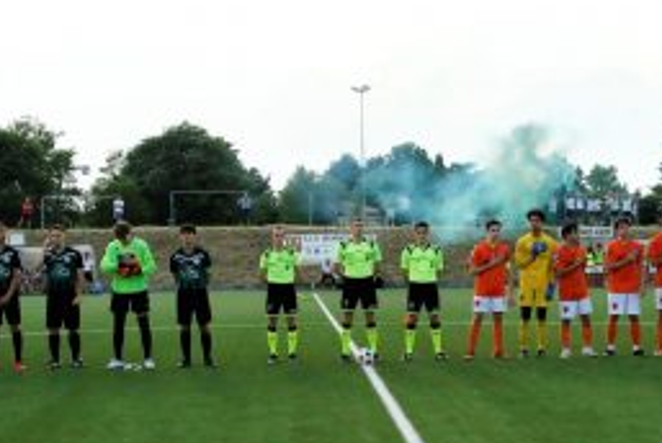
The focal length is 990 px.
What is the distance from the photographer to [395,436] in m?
8.21

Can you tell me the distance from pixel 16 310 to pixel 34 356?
171cm

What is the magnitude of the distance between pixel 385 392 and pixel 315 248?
1158 inches

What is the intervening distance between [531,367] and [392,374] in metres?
1.90

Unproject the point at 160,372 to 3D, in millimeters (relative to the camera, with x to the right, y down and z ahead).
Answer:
(-2205, 1956, 12651)

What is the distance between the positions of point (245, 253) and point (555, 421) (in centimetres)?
3461

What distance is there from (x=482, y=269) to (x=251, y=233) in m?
29.9

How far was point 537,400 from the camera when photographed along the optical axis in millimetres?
10027

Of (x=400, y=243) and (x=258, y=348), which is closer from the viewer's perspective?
(x=258, y=348)

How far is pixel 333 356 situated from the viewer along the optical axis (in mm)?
14026

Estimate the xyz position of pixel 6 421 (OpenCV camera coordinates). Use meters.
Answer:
(-3.08, 1.90, 9.15)

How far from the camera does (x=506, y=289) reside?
46.4 feet

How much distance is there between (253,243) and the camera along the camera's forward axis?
4326cm

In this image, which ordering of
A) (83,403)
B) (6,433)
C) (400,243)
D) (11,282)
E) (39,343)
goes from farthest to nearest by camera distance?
(400,243) > (39,343) > (11,282) > (83,403) > (6,433)

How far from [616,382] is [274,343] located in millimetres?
4724

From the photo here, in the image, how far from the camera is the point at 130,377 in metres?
12.2

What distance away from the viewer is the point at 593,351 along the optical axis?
563 inches

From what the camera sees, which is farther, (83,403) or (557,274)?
(557,274)

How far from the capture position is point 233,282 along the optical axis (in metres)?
41.7

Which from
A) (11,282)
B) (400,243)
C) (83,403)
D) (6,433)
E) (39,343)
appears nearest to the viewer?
(6,433)

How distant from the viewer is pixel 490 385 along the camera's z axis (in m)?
11.2

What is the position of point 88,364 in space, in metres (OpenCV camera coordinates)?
(-3.41, 2.02, 13.69)
